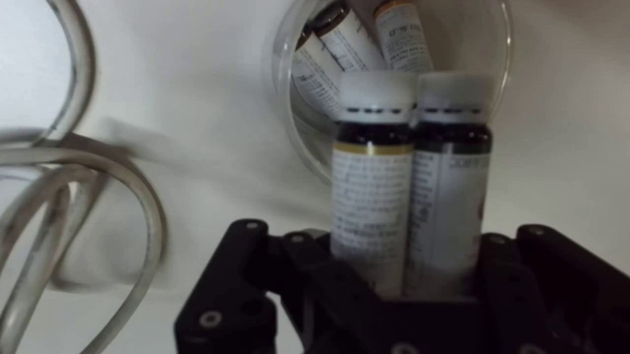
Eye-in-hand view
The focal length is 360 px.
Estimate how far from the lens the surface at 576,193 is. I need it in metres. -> 0.341 metres
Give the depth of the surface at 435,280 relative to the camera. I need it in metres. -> 0.116 metres
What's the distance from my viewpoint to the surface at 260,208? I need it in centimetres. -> 25.1 centimetres
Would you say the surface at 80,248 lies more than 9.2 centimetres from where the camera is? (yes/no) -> yes
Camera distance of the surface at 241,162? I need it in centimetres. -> 23.2 centimetres
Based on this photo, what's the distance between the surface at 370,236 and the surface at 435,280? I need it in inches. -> 1.0 inches
